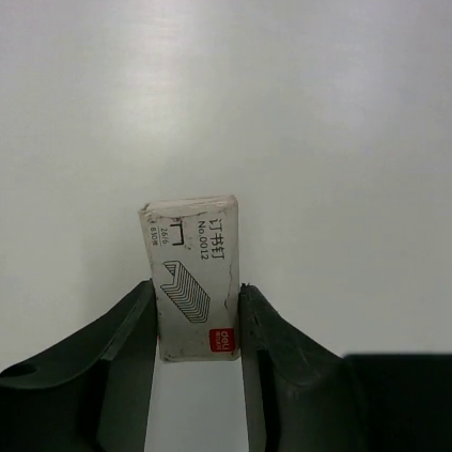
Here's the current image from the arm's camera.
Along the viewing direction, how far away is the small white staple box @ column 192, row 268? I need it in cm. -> 13.0 centimeters
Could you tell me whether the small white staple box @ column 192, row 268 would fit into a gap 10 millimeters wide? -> no
